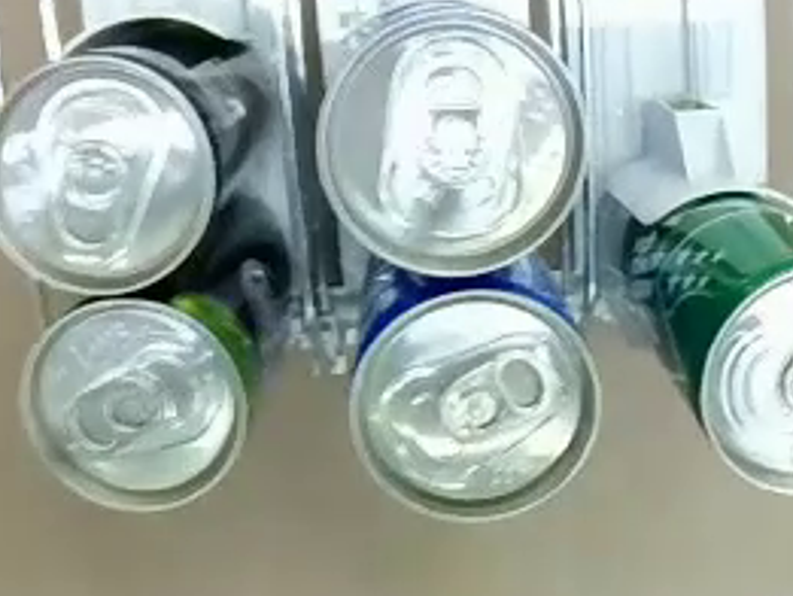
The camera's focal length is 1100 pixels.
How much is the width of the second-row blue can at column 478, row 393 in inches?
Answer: 2.0 inches.
